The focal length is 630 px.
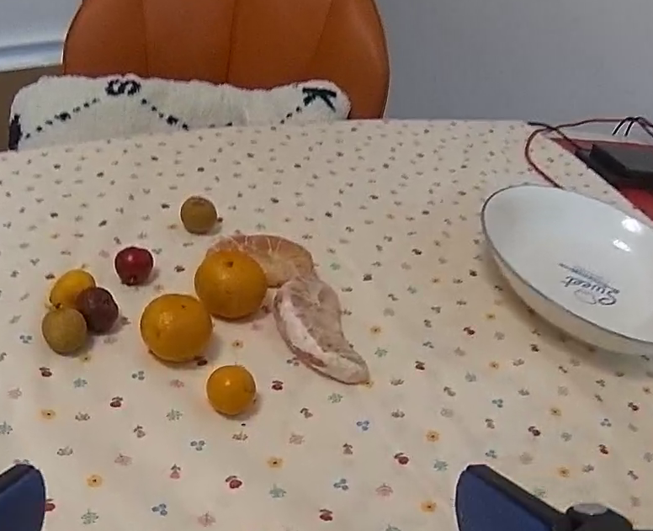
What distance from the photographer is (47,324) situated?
0.322 meters

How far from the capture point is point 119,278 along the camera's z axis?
393 mm

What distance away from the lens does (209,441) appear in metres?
0.299

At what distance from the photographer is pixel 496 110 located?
1479 mm

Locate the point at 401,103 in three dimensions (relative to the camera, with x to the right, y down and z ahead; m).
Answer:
(0.230, -0.483, 1.830)

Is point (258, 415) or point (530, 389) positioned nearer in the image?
point (258, 415)

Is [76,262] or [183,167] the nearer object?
[76,262]

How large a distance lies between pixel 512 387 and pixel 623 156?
1.566ft

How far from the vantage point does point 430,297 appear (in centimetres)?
43.2

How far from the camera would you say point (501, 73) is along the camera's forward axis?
4.731ft

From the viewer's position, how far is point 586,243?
0.518 m

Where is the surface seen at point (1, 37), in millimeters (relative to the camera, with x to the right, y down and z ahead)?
(-862, -646, 1467)

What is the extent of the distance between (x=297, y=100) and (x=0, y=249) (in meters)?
0.532

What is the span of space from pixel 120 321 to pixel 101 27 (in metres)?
0.633

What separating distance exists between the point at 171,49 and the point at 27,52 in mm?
897

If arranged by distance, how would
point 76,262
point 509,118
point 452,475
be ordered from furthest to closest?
point 509,118
point 76,262
point 452,475

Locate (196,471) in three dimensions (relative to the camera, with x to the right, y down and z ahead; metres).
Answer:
(-0.061, 0.098, 0.282)

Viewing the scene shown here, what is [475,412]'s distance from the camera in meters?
0.348

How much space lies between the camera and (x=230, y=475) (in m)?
0.284

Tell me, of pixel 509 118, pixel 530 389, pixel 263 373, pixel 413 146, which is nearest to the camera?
pixel 263 373

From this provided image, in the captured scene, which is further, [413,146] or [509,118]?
[509,118]

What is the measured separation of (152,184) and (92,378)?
224mm

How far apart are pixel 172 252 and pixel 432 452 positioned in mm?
225
